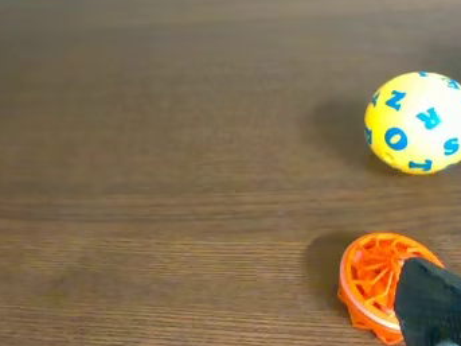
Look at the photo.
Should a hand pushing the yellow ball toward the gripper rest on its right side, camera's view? Yes.
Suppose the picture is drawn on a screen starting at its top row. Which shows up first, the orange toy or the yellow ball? The yellow ball.
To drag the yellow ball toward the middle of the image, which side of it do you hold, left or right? Left.
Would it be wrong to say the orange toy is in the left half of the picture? Yes.
